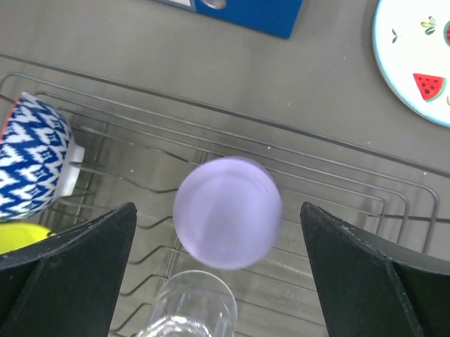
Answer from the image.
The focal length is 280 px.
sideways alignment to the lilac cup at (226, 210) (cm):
0.5 right
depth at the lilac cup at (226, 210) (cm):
14.8
